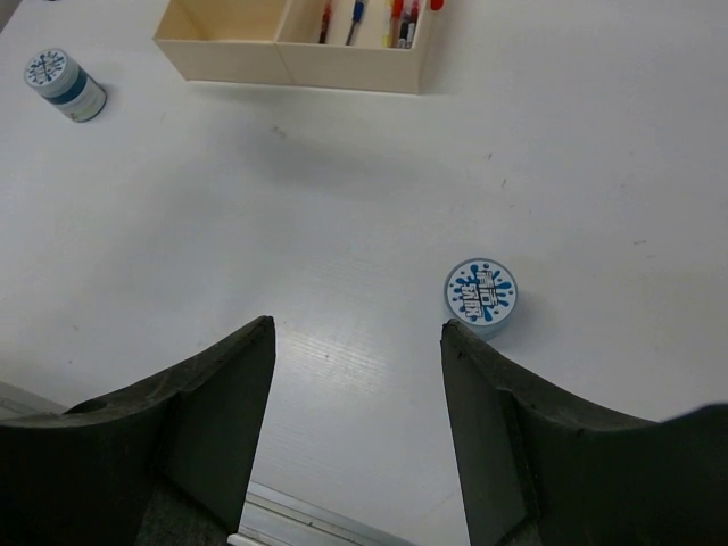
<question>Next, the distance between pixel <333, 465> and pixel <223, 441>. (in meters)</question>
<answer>About 0.361m apart.</answer>
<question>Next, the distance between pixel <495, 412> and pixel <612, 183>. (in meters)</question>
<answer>About 0.466m apart.</answer>
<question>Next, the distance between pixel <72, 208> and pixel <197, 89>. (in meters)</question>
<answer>About 0.229m apart.</answer>
